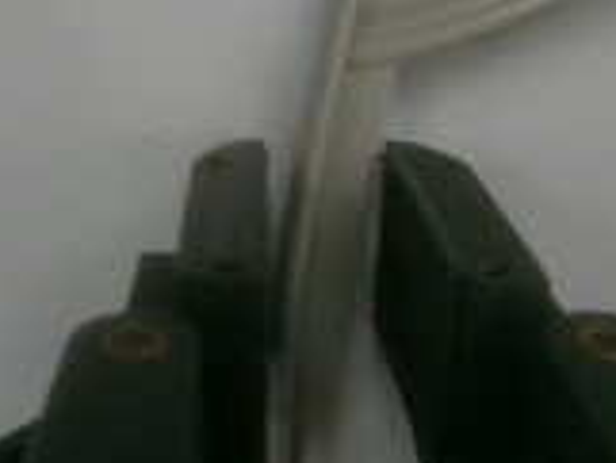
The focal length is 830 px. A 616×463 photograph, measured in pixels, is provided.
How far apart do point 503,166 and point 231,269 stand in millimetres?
54

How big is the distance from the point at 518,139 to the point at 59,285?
66 mm

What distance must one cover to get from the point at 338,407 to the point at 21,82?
0.062 m

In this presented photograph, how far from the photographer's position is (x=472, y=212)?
0.265 feet

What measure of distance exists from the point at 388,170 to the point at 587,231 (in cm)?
3.8

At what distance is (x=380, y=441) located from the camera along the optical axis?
9.8 cm

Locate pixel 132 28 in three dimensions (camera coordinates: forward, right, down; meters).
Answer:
(0.114, -0.025, -0.029)

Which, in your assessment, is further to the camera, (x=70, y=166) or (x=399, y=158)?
(x=70, y=166)

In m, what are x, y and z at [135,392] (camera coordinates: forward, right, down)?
(0.061, -0.013, 0.012)

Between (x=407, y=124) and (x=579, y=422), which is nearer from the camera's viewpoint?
(x=579, y=422)

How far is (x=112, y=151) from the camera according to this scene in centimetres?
11.5

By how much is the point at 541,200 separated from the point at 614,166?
0.011m

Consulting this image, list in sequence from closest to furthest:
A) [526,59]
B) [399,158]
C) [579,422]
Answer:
[579,422]
[399,158]
[526,59]

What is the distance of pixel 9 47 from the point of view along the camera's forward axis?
0.114 meters

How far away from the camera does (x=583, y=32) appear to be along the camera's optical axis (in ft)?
0.371

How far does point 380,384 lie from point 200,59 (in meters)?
0.050

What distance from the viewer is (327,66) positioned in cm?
9.2

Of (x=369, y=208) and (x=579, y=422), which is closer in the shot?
(x=579, y=422)

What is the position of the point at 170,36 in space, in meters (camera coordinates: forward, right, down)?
(0.114, -0.019, -0.027)

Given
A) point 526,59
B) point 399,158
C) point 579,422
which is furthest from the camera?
point 526,59

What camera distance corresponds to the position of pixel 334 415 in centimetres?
9.7

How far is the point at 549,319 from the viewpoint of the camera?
7.1cm

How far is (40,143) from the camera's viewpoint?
11.5 cm
